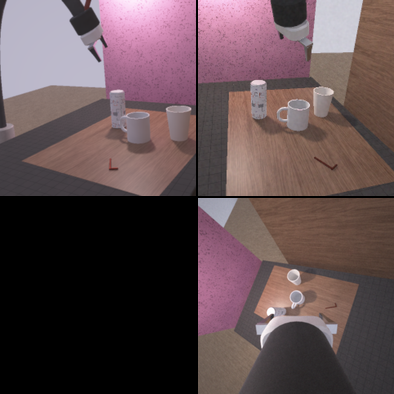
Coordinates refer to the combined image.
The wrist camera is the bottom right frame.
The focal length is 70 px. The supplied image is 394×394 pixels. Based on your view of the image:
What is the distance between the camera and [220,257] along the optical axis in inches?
16.76

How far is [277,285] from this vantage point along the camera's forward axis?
1.732 ft

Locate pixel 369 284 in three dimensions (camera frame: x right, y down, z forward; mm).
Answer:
(394, -61, 364)

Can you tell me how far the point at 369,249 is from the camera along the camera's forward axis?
0.482 m

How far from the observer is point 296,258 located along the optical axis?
84.6 cm

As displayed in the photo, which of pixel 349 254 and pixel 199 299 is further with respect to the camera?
pixel 349 254

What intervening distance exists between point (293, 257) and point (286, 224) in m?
0.359

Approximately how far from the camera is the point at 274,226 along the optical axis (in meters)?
0.554

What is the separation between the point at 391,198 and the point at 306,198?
357 mm

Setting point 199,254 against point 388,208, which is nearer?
point 388,208

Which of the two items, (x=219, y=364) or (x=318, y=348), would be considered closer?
(x=318, y=348)

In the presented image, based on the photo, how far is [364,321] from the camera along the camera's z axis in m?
0.341

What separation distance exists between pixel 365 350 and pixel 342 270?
29.52 inches

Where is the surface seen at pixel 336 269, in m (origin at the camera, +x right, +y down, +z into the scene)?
(0.479, -0.313, 0.806)

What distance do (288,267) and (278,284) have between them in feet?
0.502

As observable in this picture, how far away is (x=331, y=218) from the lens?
1.288 feet

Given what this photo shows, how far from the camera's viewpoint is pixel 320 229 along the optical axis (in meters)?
0.461
